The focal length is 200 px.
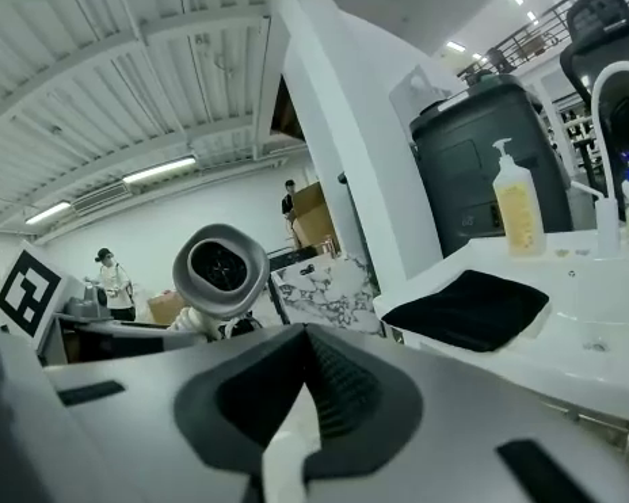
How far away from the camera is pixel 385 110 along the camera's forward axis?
74.8 centimetres

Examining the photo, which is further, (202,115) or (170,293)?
(170,293)

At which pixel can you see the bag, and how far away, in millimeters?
[464, 309], 357 millimeters

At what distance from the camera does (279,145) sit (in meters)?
3.67

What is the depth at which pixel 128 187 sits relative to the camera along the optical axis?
2914 millimetres

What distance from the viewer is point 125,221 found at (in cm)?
331.7

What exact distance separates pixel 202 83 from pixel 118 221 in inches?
139.76

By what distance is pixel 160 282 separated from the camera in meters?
3.62

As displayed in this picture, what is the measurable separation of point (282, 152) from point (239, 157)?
91.8 cm

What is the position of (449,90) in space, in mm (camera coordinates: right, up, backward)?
(2007, 2263, -2123)

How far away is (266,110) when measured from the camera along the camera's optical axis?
91.92 inches

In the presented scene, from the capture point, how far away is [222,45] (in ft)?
4.19

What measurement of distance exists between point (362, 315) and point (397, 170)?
0.75 meters

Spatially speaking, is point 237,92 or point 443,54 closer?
point 237,92

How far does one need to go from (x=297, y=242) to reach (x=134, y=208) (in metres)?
3.80

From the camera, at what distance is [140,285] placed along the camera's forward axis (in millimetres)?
3494

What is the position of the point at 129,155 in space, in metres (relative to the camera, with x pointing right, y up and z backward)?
(-2.754, 1.349, -2.166)

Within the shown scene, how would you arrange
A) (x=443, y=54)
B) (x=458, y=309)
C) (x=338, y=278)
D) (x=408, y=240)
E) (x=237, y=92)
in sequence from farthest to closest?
(x=443, y=54) → (x=237, y=92) → (x=338, y=278) → (x=408, y=240) → (x=458, y=309)
